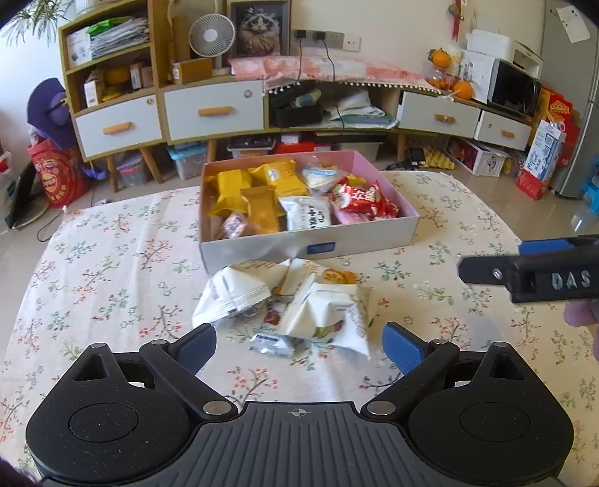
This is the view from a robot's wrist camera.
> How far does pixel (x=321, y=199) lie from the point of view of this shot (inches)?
13.3 inches
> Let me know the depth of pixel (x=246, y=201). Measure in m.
0.334 meters
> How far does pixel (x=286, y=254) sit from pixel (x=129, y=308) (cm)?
18.3 centimeters
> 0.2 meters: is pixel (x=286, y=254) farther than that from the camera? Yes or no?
yes
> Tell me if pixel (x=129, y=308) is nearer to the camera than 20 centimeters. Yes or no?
no
